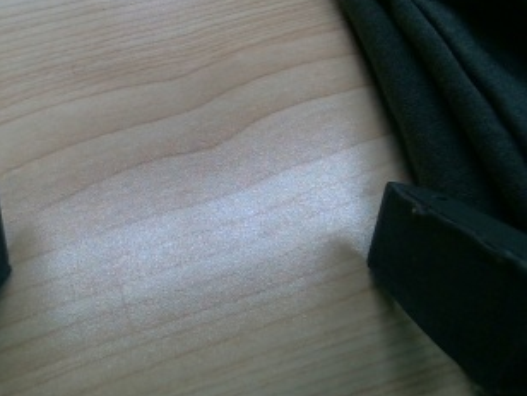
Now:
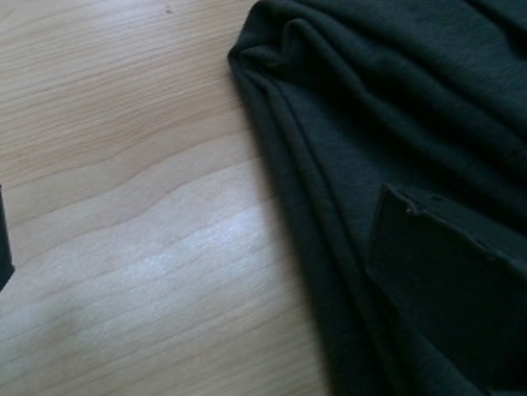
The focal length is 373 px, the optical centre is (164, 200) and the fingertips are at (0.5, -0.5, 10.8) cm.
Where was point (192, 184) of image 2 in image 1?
[287, 112]
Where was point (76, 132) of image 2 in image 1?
[143, 45]
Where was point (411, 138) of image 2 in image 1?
out of view
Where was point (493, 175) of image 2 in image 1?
out of view
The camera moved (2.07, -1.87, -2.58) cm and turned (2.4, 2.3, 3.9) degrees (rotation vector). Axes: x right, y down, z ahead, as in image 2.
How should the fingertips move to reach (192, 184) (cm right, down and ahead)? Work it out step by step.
Same point in image 1: (287, 112)
Lens distortion: small
With the camera's turn undone = (287, 112) rotated by (-2.4, -2.3, -3.9) degrees = (264, 122)
Shift in x = 264 - 192 = 72 px
Pixels from centre = 264 - 164 = 100 px
Depth = (focal length * move right - pixels from centre * move ahead) / shift = (373 * 2.07 - 100 * (-2.58)) / 72 = (772.11 - (-258)) / 72 = 1030.11 / 72 = 14.3 cm
Right of the camera = (x - centre x) * depth / focal length = (192 - 164) * 14.3 / 373 = 1.1 cm
Down from the camera = (y - centre y) * depth / focal length = (184 - 200) * 14.3 / 373 = -0.6 cm
Offset = (right, down, depth) - fingertips = (1.1, -0.6, 14.3) - (0.5, -0.5, 10.8) = (0.6, -0.1, 3.5) cm
Is that point where the fingertips would close? no
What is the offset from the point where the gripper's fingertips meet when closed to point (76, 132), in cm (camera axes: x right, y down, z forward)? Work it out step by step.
Same point in image 1: (143, 45)
Lens distortion: small
With the camera's turn undone = (143, 45) rotated by (-2.4, -2.3, -3.9) degrees = (119, 65)
Shift in y = 65 - 132 = -67 px
Pixels from centre = 65 - 200 = -135 px
Depth = (focal length * move down - pixels from centre * move ahead) / shift = (373 * (-1.87) - (-135) * (-2.58)) / (-67) = (-697.51 - 348.3) / (-67) = -1045.81 / (-67) = 15.6 cm
Right of the camera = (x - centre x) * depth / focal length = (76 - 164) * 15.6 / 373 = -3.7 cm
Down from the camera = (y - centre y) * depth / focal length = (132 - 200) * 15.6 / 373 = -2.8 cm
Offset = (right, down, depth) - fingertips = (-3.7, -2.8, 15.6) - (0.5, -0.5, 10.8) = (-4.2, -2.3, 4.8) cm
Is that point where the fingertips would close? no
